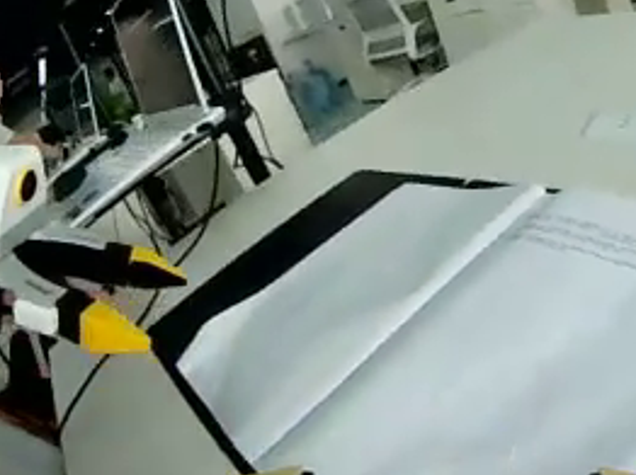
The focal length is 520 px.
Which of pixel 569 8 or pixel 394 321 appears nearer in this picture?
pixel 394 321

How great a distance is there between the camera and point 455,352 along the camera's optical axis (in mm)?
276

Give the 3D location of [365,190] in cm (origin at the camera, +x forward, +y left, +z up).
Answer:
(56.3, -5.2, 5.2)

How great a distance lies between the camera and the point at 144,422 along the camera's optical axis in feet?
1.236

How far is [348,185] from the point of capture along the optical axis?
23.71 inches

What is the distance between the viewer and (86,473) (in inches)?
13.91

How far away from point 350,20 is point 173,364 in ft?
11.455

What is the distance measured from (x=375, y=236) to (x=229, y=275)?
169 mm

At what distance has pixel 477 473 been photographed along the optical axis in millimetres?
202

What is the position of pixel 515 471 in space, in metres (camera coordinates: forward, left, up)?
(0.193, -0.082, -0.102)

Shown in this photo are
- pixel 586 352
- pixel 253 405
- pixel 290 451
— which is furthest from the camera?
pixel 253 405

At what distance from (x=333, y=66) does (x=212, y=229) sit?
11.722 ft

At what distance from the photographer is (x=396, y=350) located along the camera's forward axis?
0.302 meters

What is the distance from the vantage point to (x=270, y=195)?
0.706 m

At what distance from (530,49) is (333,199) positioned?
524 mm

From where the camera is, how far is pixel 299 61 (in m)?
4.351

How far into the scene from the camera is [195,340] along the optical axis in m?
0.444

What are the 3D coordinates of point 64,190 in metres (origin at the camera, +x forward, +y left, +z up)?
(0.816, 0.449, 0.083)

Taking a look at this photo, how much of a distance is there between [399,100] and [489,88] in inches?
7.31

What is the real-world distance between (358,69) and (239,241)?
3344 mm

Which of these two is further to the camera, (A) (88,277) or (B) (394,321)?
(A) (88,277)

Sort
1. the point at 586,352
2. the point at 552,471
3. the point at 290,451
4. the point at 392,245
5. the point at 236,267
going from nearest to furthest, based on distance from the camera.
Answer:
1. the point at 552,471
2. the point at 586,352
3. the point at 290,451
4. the point at 392,245
5. the point at 236,267

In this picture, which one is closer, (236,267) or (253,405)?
(253,405)
